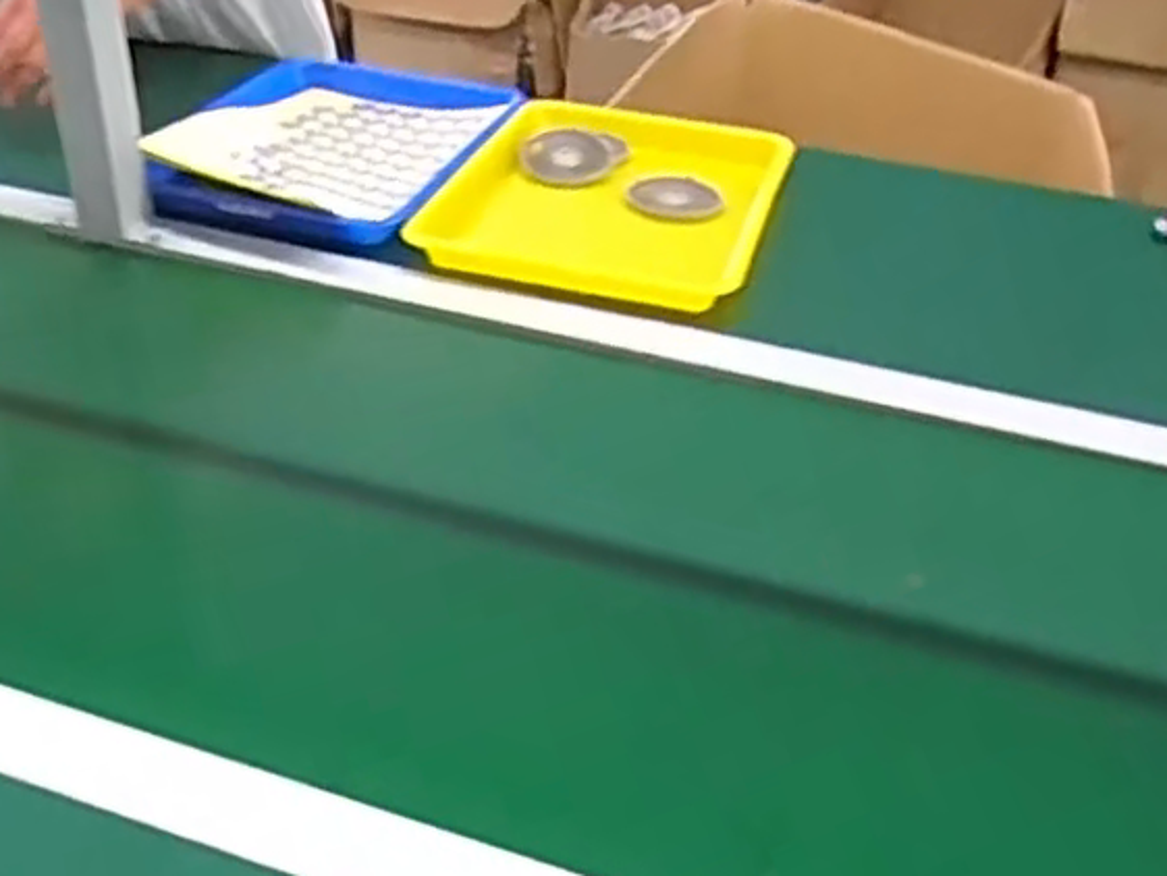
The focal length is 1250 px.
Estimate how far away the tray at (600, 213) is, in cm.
104.2
